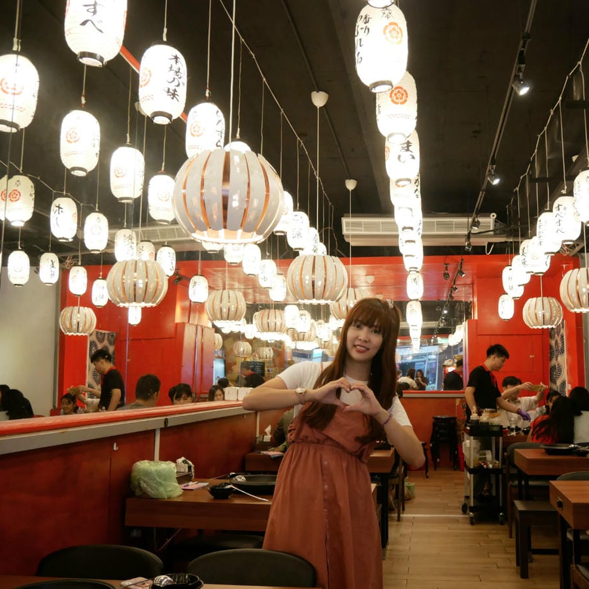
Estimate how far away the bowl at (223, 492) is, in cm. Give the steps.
Edges: (208, 491), (234, 491)
True size: about 13.4 cm
Size in the image = 234 - 208 = 26 px
Focal length: about 630 px
Distance = focal length * true size / size in the image = 630 * 13.4 / 26 = 324.7 cm
